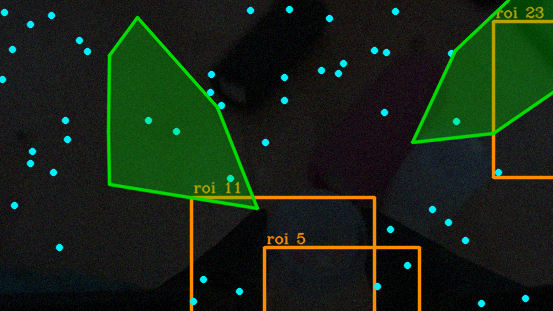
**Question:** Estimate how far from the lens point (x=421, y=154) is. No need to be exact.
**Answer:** 136mm

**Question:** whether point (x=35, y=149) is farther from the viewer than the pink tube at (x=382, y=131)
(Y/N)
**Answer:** Y

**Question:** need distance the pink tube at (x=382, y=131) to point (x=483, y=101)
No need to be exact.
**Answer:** 105mm

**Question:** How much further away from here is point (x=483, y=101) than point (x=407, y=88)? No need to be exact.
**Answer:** 35mm

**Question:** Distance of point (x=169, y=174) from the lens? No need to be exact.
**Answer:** 203mm

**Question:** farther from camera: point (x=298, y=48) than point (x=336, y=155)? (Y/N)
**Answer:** Y

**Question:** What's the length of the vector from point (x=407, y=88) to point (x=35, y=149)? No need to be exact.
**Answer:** 244mm

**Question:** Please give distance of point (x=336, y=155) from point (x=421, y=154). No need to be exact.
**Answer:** 42mm

